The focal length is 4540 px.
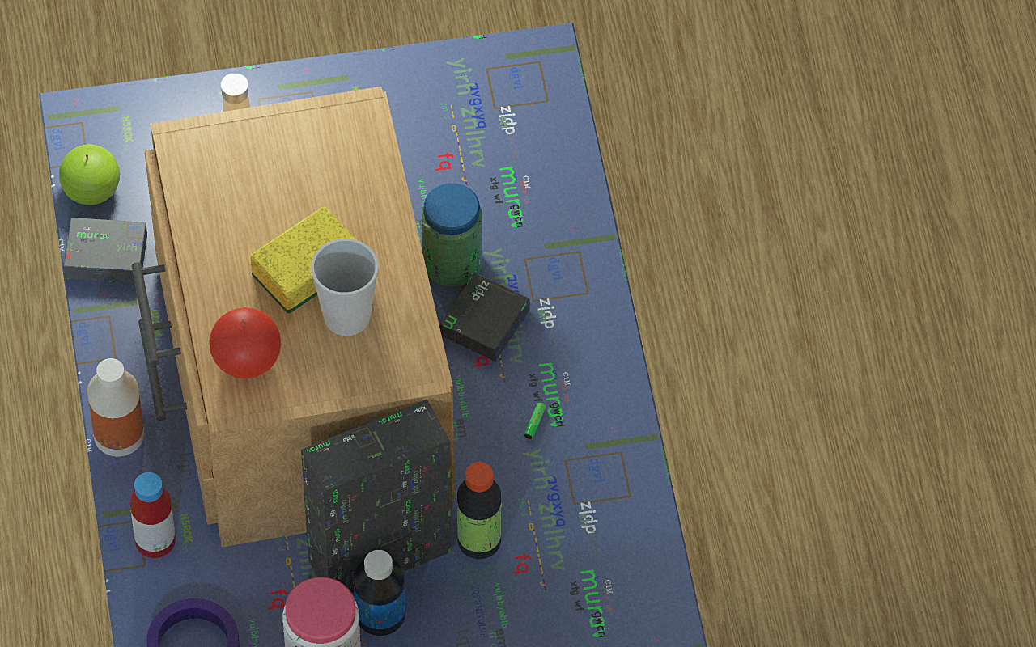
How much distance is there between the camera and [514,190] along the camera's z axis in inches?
207.41

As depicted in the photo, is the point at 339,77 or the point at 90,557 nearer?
the point at 339,77

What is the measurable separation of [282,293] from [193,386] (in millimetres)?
138

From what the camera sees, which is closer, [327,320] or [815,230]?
[327,320]

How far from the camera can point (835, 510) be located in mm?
6136

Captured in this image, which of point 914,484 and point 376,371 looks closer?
point 376,371

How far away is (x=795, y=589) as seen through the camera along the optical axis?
239.01 inches

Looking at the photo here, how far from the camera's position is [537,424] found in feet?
16.705

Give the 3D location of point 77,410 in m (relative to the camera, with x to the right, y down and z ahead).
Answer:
(-0.603, 0.119, 6.214)

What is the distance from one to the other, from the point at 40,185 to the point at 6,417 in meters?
0.384

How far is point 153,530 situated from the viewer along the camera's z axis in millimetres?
4954

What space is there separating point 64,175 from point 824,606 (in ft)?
4.493

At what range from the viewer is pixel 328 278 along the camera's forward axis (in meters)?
4.853

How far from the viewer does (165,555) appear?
500.7 cm

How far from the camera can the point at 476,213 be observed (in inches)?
200.97

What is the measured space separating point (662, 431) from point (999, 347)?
48.8 cm

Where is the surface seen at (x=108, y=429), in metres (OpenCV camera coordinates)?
(-0.454, 0.117, 5.025)
